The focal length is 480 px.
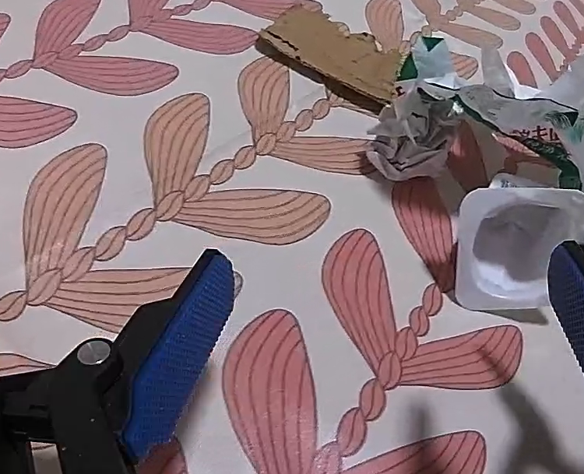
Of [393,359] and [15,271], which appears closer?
[15,271]

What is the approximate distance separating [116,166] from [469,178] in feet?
0.67

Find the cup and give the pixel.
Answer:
[515,250]

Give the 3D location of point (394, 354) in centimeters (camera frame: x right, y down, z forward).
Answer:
(4.2, 5.2, 20.1)

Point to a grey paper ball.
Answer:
(411, 140)

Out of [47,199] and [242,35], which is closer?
[47,199]

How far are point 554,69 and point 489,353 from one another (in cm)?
33.3

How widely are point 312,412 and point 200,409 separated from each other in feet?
0.13

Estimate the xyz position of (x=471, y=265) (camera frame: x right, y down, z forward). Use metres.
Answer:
(0.086, 0.016, 0.223)

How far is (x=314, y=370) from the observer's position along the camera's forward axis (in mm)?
185

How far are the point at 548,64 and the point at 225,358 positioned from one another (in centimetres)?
41.3

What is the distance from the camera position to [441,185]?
0.900 ft

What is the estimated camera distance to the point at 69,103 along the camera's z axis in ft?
0.75

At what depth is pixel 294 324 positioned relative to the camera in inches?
7.78

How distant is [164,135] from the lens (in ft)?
0.78

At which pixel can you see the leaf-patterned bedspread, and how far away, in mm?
(78, 133), 220 mm

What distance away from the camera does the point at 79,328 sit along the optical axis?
0.17 meters

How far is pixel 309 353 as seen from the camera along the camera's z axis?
0.19m

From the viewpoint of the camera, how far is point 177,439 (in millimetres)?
152

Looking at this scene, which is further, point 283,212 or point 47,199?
point 283,212
